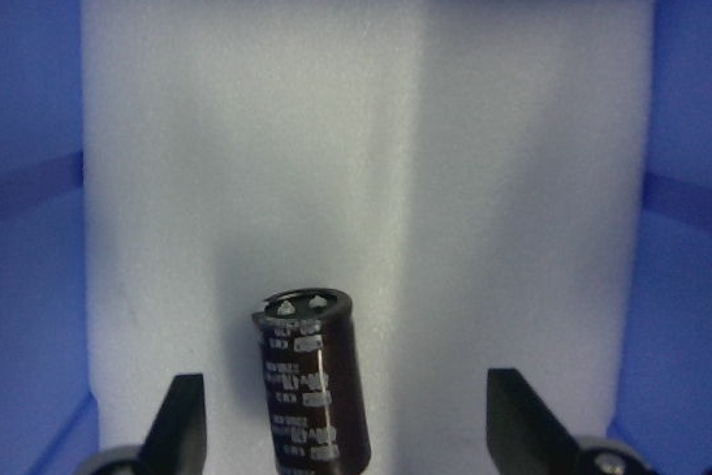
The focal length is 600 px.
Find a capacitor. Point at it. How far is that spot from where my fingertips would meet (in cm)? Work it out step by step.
Where the fingertips would meet: at (343, 395), depth: about 16.0 cm
Capacitor: at (305, 325), depth: about 18.3 cm
Forward = object depth - fingertip depth = 18.3 - 16.0 = 2.3 cm
Right of the fingertips: about -1.0 cm
Down from the fingertips: about -1.2 cm
Straight-line distance = sqrt(forward^2 + right^2 + down^2) = sqrt(2.3^2 + (-1.0)^2 + (-1.2)^2) = 2.8 cm
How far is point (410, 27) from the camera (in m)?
0.195
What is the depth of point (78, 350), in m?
0.208
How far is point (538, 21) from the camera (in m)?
0.193
